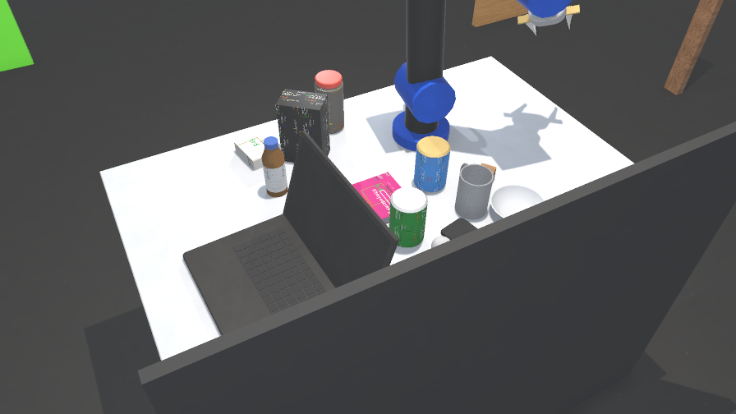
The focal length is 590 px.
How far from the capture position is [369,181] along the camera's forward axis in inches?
52.29

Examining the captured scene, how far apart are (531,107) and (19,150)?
6.739ft

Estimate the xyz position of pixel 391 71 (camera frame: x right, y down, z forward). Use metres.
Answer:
(0.115, -0.663, 2.880)

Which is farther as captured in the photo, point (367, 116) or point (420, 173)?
point (367, 116)

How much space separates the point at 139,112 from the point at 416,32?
5.825 ft

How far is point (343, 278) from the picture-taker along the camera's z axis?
1.089 meters

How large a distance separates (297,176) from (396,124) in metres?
0.374

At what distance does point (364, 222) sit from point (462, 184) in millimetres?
305

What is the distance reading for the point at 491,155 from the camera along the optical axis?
4.690 ft

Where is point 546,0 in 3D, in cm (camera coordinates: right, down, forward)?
(34.0, -39.4, 111.9)

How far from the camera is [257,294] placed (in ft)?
3.635

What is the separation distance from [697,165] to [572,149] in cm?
44.4

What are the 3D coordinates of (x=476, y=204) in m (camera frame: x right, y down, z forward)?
(0.228, -0.006, 1.239)

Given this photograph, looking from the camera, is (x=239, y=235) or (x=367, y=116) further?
(x=367, y=116)

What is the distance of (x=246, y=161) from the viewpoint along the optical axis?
1.402 meters

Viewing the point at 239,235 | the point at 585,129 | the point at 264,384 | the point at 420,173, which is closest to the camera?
the point at 264,384

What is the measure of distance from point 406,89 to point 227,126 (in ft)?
4.515

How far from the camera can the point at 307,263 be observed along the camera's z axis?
1164 millimetres

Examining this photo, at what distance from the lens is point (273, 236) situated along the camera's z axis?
121.4cm

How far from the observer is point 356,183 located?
132.4 cm

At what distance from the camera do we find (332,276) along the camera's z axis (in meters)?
1.123

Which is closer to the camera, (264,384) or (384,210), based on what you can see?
(264,384)

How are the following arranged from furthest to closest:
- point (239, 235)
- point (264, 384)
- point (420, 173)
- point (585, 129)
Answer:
point (585, 129), point (420, 173), point (239, 235), point (264, 384)
